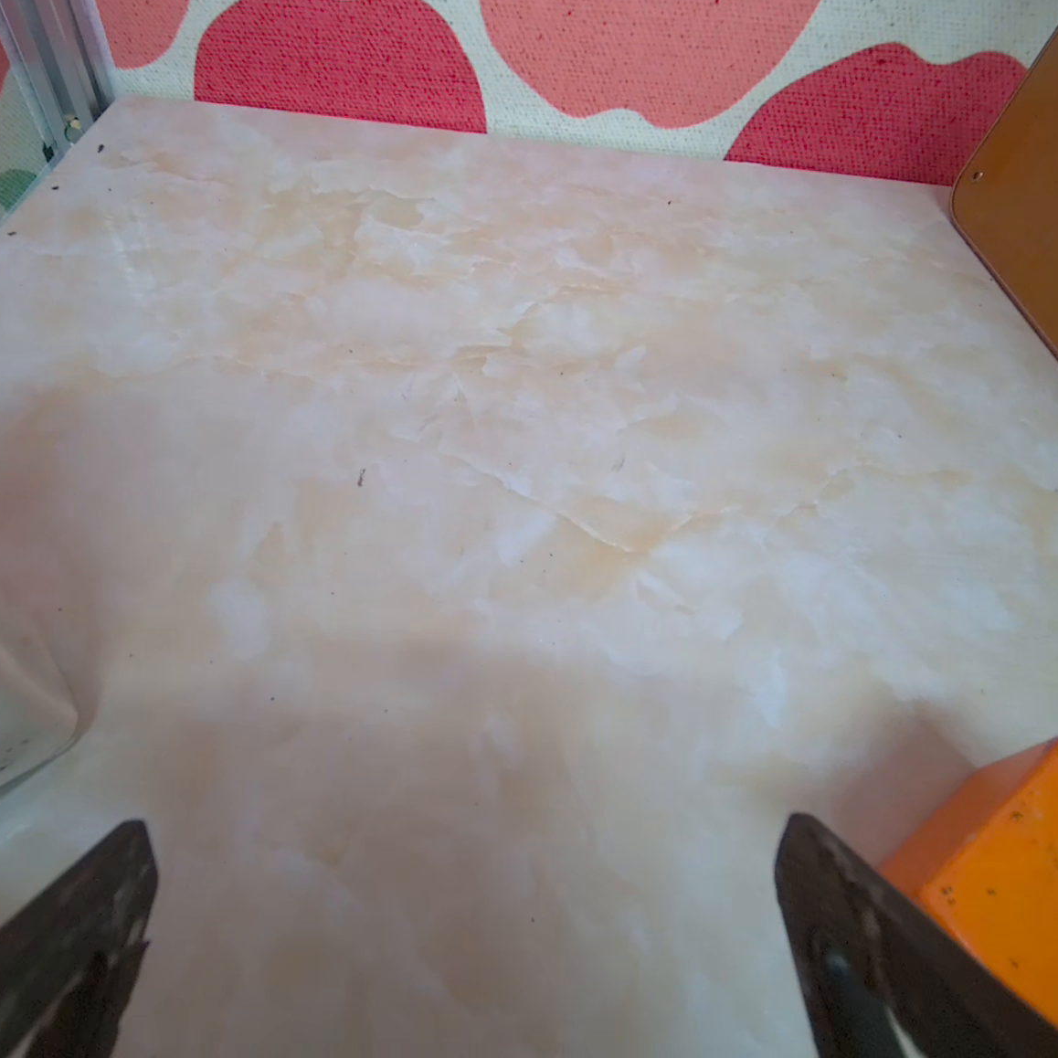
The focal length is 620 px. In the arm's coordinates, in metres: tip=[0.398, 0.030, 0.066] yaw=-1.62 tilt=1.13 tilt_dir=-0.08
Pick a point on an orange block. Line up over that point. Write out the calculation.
Orange block: pixel (1044, 873)
Spot straight below the gripper: (442, 897)
Offset right in the picture ~ 0.120 m
Offset up in the picture ~ 0.001 m
Picture right, in the arm's axes = (cos(yaw), sin(yaw)) = (cos(-1.62), sin(-1.62)) = (-0.049, -0.999)
Picture up, in the arm's axes = (-sin(yaw), cos(yaw)) = (0.999, -0.049)
Move = offset right * picture right + offset up * picture up = 0.120 * (-0.049, -0.999) + 0.001 * (0.999, -0.049) = (-0.005, -0.120) m
Goal = tip + move = (0.398, 0.030) + (-0.005, -0.120) = (0.393, -0.090) m
Length of the move = sqrt((-0.005)**2 + (-0.120)**2) = 0.120 m
Already lined up (within 0.02 m)? 0.120 >= 0.02, so no
